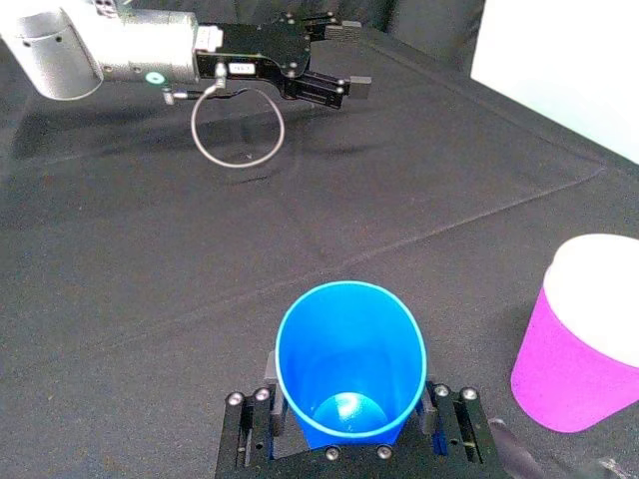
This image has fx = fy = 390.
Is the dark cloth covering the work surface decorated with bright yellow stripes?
No, the cloth is plain.
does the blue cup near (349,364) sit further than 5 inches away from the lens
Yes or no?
Yes.
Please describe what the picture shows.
A blue cup sits between the fingers of a black gripper above a dark cloth, with a magenta and white cup to the right and another robot arm at the upper left.
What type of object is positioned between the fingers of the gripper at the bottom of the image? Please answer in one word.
Cup
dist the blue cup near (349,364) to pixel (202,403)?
Approx. 3.6 inches.
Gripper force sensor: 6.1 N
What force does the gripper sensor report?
6.1 N
